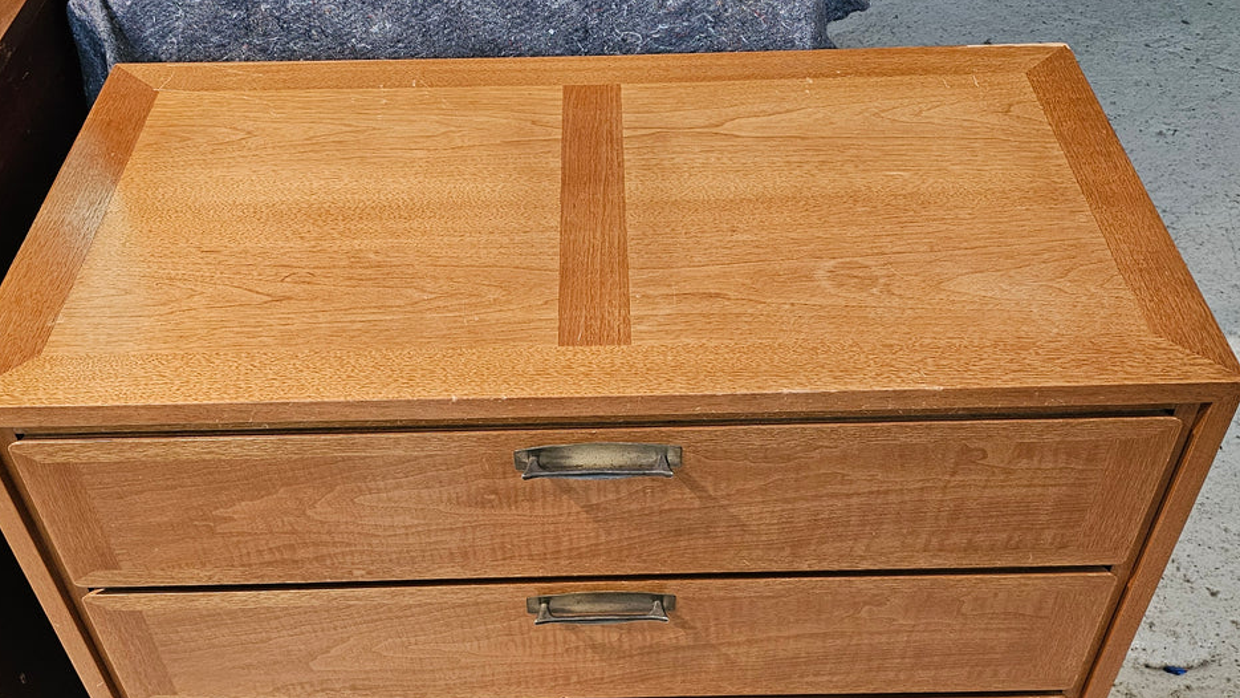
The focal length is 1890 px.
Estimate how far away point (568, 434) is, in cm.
136.2
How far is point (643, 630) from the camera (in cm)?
152.3
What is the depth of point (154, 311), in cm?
140.3
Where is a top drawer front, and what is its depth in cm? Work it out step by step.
Pixel: (594, 519)
Edge pixels: (44, 511), (1153, 494)
Apparent size = √((1153 − 44)² + (511 − 494)²) = 1109 px
Actual size ≈ 82.8 cm
Distance = focal length × actual size ÷ apparent size = 1890 × 82.8 ÷ 1109 = 141.1 cm
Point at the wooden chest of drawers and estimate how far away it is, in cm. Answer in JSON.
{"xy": [596, 437], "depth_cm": 136.3}
